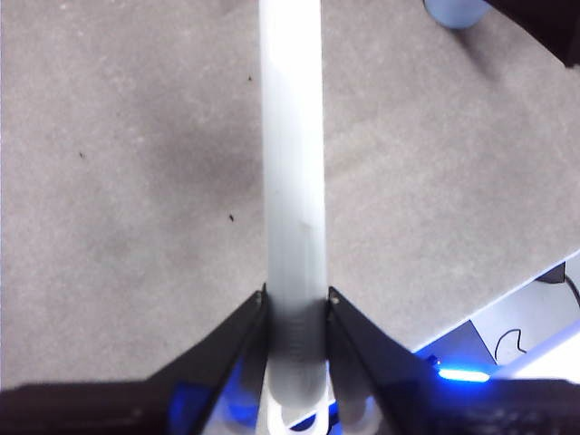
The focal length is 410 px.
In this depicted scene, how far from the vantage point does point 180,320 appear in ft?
0.967

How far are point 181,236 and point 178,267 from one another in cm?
2.3

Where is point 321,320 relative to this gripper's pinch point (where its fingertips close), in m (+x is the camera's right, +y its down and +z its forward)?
(0.007, 0.002, -0.016)

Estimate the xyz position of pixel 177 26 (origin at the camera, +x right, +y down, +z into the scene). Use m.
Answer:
(-0.101, -0.162, 0.350)

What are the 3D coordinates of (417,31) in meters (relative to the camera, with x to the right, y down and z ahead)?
(0.108, -0.168, 0.372)

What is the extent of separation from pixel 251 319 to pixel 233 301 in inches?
7.93

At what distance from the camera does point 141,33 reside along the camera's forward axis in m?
0.345

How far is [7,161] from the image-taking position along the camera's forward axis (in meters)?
0.309

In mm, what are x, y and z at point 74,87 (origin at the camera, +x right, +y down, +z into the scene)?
(-176, -104, 328)

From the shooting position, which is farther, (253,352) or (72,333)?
(72,333)

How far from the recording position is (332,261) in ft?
1.034

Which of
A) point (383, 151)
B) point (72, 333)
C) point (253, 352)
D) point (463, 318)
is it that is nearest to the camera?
point (253, 352)

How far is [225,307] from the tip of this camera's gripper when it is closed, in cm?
17.9

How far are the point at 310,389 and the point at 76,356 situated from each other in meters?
0.233

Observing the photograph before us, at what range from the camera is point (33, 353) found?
0.281 m

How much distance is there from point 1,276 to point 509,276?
1.238ft

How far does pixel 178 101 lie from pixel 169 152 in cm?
4.5

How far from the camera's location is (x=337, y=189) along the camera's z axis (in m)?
0.329

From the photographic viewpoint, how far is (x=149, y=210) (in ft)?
1.020

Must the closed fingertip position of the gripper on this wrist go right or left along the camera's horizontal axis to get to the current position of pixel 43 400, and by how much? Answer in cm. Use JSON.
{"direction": "left", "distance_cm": 3.3}

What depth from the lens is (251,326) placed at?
0.103 meters

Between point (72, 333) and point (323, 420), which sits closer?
point (323, 420)

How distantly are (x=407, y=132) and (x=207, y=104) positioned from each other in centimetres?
16.8

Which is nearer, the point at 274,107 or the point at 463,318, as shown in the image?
the point at 274,107

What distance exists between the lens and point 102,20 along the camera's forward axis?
0.344 metres

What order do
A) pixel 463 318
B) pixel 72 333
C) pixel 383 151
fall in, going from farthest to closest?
1. pixel 383 151
2. pixel 463 318
3. pixel 72 333

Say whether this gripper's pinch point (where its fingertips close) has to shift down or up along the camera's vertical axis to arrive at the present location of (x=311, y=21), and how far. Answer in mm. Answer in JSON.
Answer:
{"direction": "up", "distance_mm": 82}
